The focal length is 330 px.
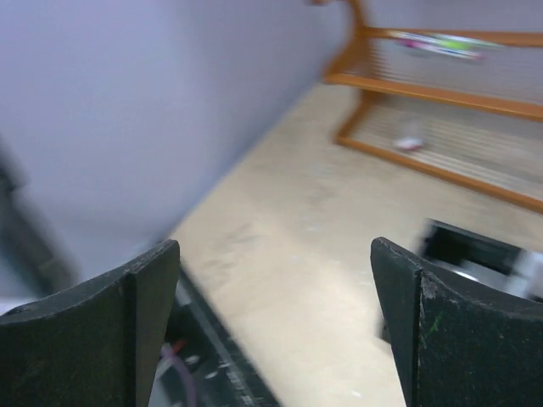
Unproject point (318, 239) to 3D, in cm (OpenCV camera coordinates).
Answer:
(8.0, 6.1, 64.1)

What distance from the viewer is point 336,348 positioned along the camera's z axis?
0.519m

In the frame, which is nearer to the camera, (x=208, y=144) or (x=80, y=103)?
(x=80, y=103)

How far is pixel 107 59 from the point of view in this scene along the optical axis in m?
0.641

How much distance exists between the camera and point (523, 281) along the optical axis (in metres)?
0.382

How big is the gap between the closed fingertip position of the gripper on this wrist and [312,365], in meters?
0.445

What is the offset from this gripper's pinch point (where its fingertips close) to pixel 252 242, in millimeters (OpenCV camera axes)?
(-52, 59, 568)

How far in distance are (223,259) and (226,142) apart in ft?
1.045

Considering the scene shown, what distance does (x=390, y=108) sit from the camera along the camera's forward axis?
0.728m

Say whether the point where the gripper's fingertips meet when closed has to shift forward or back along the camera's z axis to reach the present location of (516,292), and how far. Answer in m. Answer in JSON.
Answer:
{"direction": "forward", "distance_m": 0.232}

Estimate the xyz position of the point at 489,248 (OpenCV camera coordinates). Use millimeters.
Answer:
(275, 52, 426)

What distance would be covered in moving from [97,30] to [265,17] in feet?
1.207

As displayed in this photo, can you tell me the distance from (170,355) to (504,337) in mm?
690

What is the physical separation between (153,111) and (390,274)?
72.7 centimetres

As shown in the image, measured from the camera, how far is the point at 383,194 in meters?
0.626

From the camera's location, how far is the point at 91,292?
0.284ft

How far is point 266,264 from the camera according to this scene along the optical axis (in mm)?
670

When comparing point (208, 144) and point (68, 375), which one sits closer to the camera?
point (68, 375)

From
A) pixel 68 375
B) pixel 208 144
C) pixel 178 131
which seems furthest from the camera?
pixel 208 144

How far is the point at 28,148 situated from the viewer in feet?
2.086

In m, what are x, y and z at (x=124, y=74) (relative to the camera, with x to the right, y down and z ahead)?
(-0.310, -0.271, 0.669)

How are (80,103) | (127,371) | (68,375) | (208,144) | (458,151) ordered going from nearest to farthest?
(68,375) < (127,371) < (458,151) < (80,103) < (208,144)

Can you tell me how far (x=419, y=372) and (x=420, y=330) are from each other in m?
0.014

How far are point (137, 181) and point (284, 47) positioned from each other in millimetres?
493

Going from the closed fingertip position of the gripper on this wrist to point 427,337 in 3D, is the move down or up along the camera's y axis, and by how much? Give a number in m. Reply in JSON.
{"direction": "down", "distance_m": 0.022}

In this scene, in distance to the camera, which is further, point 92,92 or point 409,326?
point 92,92

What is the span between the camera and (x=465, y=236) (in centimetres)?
43.9
